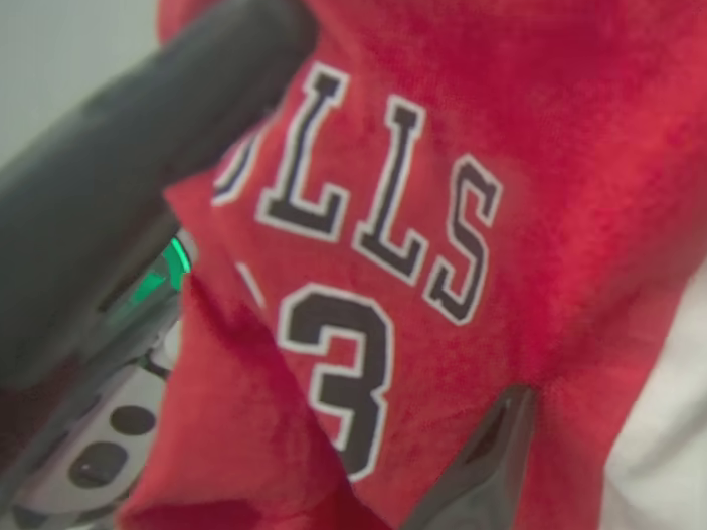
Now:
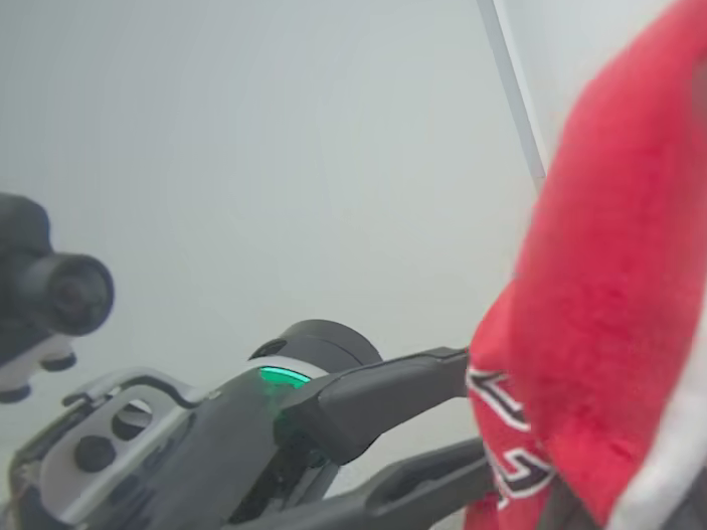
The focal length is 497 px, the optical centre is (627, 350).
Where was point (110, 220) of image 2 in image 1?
hidden
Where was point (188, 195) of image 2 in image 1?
hidden
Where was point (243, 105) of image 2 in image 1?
hidden
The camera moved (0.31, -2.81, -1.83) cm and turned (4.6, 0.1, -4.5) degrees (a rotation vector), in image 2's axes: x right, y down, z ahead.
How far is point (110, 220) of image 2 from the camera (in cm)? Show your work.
Match in image 1: hidden, so can't triangulate
Depth by eye ≈ 52.2 cm
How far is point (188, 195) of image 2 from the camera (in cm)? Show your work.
Match in image 1: hidden, so can't triangulate
Depth by eye ≈ 56.7 cm
